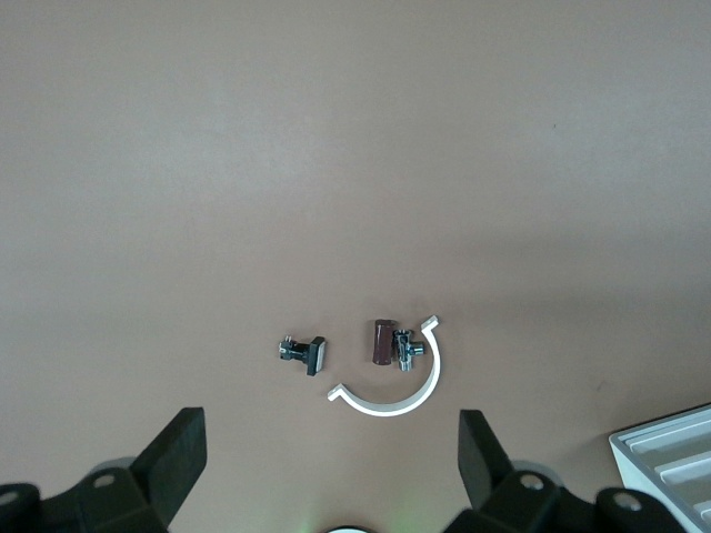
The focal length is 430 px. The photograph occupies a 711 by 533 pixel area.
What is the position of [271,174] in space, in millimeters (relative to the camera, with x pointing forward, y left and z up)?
(598, 121, 134)

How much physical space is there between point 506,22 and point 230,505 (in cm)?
82.4

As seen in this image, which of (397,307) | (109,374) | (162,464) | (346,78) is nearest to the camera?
(162,464)

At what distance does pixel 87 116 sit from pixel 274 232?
0.306 m

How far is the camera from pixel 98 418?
68.2cm

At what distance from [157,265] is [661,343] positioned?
0.744 meters

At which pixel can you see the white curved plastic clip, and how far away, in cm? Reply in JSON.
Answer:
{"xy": [404, 406], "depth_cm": 63.4}

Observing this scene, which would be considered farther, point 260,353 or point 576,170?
point 260,353

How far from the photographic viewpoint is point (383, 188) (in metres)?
0.595

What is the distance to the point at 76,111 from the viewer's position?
0.594 m

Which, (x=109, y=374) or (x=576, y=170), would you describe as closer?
(x=576, y=170)

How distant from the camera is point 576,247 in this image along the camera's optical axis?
0.598 metres

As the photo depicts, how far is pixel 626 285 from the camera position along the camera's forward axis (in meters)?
0.605

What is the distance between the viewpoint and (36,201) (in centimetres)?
62.0

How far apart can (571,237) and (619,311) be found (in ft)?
0.432

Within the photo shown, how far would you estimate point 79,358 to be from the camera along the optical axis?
0.664 meters

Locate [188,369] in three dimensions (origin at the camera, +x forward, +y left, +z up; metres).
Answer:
(0.660, 0.263, -0.151)

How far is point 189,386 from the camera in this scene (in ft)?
2.183
